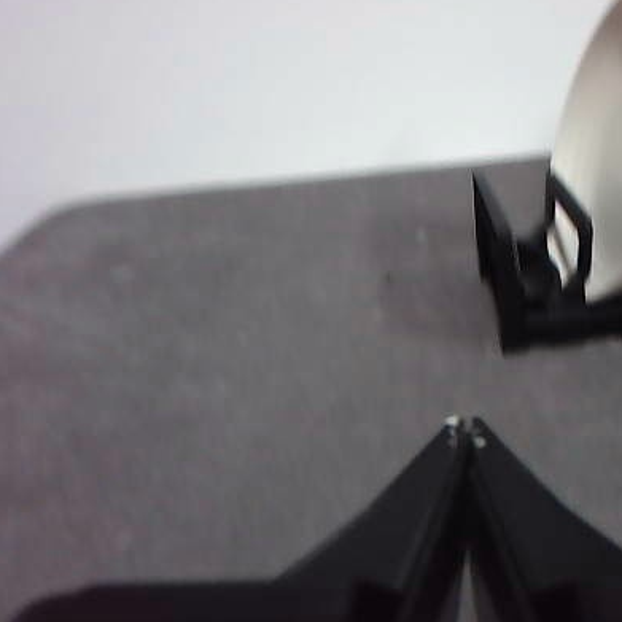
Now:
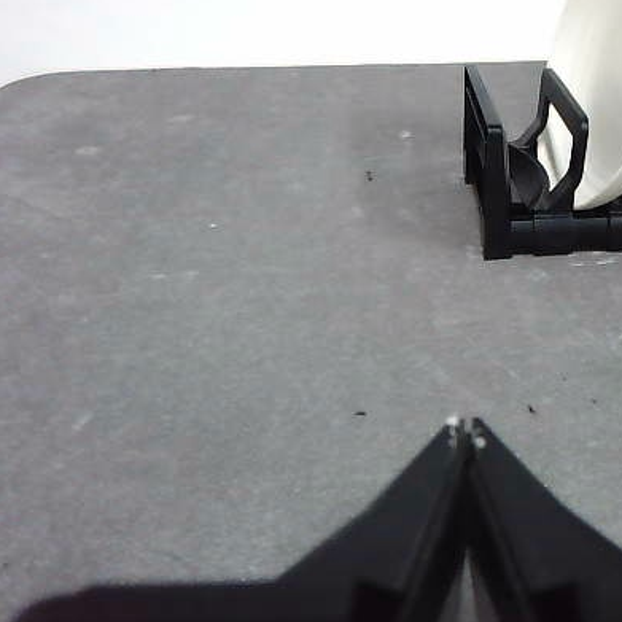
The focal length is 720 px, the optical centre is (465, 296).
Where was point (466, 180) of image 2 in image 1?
[481, 277]
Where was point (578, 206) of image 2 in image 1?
[589, 296]
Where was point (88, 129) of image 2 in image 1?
[124, 251]
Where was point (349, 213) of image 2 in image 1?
[370, 317]
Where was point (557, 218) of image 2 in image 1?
[570, 310]
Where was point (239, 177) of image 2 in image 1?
[266, 288]
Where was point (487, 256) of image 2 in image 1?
[504, 351]
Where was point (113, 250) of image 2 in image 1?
[150, 367]
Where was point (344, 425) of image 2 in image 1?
hidden
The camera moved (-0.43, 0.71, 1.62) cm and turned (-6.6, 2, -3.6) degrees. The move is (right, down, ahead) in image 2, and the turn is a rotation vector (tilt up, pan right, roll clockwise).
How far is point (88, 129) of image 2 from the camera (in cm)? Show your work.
Match in image 1: (124, 251)
Lens distortion: small
Corrected for the turn = (124, 251) rotated by (6.6, -2, 3.6) degrees = (93, 142)
Parallax in y = 142 - 129 = 13 px
Pixels from centre = 142 - 296 = -154 px
Depth = (focal length * move down - pixels from centre * move ahead) / parallax = (720 * 0.71 - (-154) * 1.62) / 13 = (511.2 - (-249.48)) / 13 = 760.68 / 13 = 58.5 cm
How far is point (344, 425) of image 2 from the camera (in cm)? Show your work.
Match in image 1: hidden, so can't triangulate
Estimated depth ~ 30.2 cm
